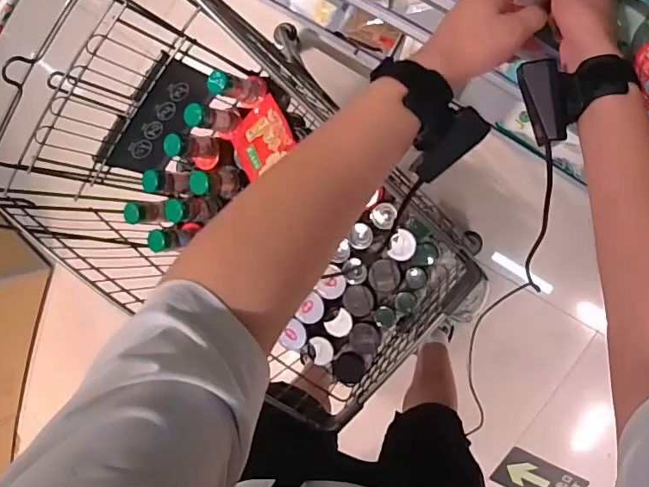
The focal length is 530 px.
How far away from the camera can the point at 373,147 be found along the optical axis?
337 millimetres

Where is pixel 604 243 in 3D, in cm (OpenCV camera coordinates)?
(19.8, 0.3, 34.1)

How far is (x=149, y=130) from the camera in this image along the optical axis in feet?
2.92

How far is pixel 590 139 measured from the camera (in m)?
0.37

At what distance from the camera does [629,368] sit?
0.30 meters

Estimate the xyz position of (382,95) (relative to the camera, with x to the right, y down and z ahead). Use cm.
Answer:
(3.8, -9.9, 34.7)

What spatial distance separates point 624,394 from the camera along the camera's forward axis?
302 mm

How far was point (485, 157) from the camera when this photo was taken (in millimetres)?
1354

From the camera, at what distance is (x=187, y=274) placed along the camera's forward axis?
31.8cm

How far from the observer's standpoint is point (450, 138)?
394 millimetres

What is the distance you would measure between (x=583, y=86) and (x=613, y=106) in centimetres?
3.5

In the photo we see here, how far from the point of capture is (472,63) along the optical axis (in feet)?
1.19

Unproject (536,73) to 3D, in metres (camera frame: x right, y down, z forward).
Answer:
(0.166, -0.135, 0.382)
